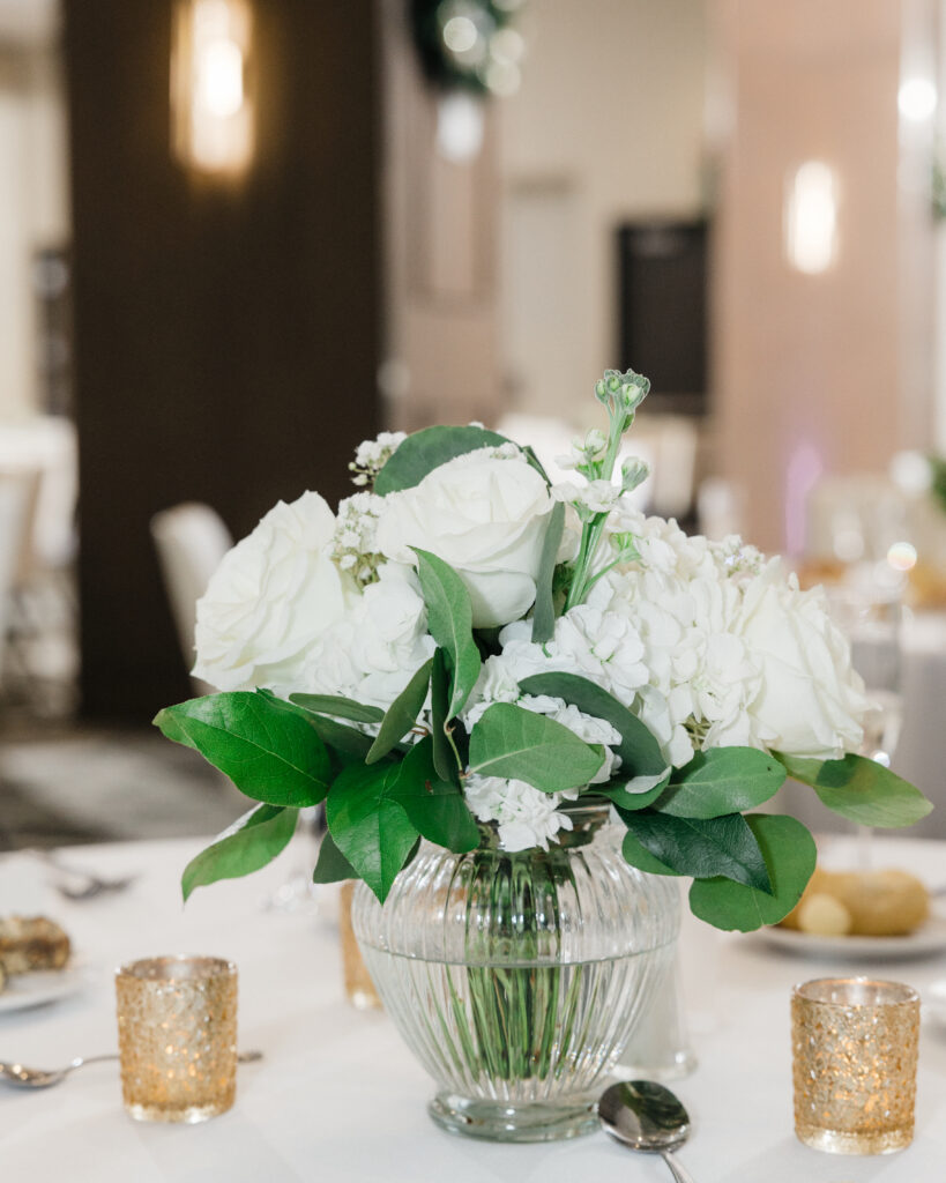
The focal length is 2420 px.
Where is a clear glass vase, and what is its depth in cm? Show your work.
Location: (520, 973)
Endpoints: (442, 1124), (605, 806)
Size in the image = sqrt((605 - 442)^2 + (1124 - 806)^2) = 357 px
Physical size: about 14.4 cm
Depth = focal length * physical size / size in the image = 2420 * 14.4 / 357 = 97.6 cm
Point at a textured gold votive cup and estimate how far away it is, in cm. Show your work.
Location: (855, 1065)
Endpoints: (853, 977), (857, 1152)
Size in the image = sqrt((857 - 853)^2 + (1152 - 977)^2) = 175 px
Physical size: about 7.1 cm
Depth = focal length * physical size / size in the image = 2420 * 7.1 / 175 = 98.2 cm
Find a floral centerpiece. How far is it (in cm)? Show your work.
Location: (523, 743)
Endpoints: (298, 500), (724, 927)
Size in the image = sqrt((724 - 298)^2 + (927 - 500)^2) = 603 px
Physical size: about 23.8 cm
Depth = focal length * physical size / size in the image = 2420 * 23.8 / 603 = 95.5 cm
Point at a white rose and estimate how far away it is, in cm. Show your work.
Location: (272, 600)
Endpoints: (222, 687), (325, 503)
Size in the image = sqrt((325 - 222)^2 + (687 - 503)^2) = 211 px
Physical size: about 8.5 cm
Depth = focal length * physical size / size in the image = 2420 * 8.5 / 211 = 97.5 cm
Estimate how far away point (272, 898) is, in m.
1.346
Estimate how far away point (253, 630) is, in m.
0.964
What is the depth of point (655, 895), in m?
0.995
